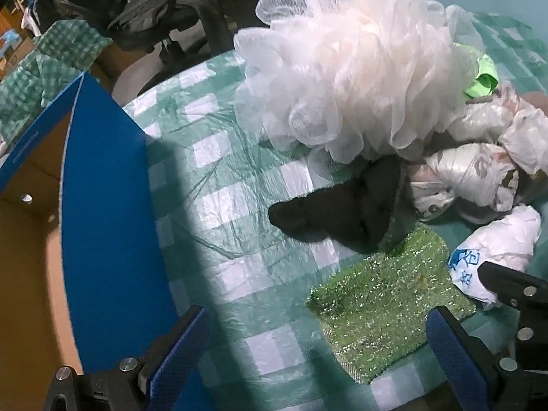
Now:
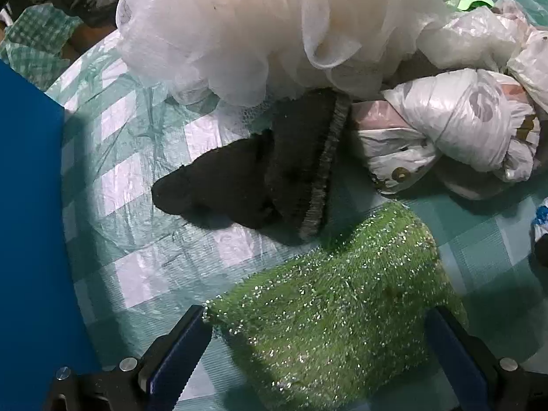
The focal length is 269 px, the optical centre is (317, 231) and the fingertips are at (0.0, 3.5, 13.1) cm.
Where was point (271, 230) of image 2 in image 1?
[351, 243]
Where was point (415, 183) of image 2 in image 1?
[441, 214]
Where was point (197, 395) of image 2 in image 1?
[287, 365]
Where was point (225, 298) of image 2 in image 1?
[324, 286]
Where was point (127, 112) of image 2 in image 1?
[222, 148]
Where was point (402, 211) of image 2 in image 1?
[428, 230]
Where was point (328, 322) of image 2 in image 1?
[387, 299]
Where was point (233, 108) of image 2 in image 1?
[320, 158]
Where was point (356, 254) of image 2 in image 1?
[402, 256]
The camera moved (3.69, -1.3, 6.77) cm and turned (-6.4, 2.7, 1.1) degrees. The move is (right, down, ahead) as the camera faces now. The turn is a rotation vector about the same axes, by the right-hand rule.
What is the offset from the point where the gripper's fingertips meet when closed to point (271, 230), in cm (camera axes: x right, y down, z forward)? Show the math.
Same point in image 1: (351, 243)
Lens distortion: small
Without the rotation = (351, 243) rotated by (6.4, -2.7, -1.1) degrees = (338, 212)
Parallax in x = 338 − 271 = 67 px
Pixels from centre = 338 − 317 = 21 px
Depth = (focal length × move right − pixels from centre × move ahead) ÷ parallax = (269 × 3.69 − 21 × 6.77) ÷ 67 = (992.61 − 142.17) ÷ 67 = 850.44 ÷ 67 = 12.7 cm
Right of the camera = (x − centre x) × depth ÷ focal length = (271 − 317) × 12.7 ÷ 269 = -2.2 cm
Down from the camera = (y − centre y) × depth ÷ focal length = (230 − 231) × 12.7 ÷ 269 = 0.0 cm
Offset = (right, down, depth) − fingertips = (-2.2, 0.0, 12.7) − (0.0, 3.5, 13.1) = (-2.2, -3.5, -0.4) cm
Between the fingers? no
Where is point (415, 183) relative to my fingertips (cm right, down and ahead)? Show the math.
Same point in image 1: (441, 214)
Lens distortion: too large to triangulate
Estimated depth ≈ 11.5 cm
Right of the camera ≈ 4.4 cm
Down from the camera ≈ -2.2 cm
Offset = (right, down, depth) − fingertips = (4.4, -2.2, 11.5) − (0.0, 3.5, 13.1) = (4.4, -5.7, -1.6) cm
Between the fingers? no
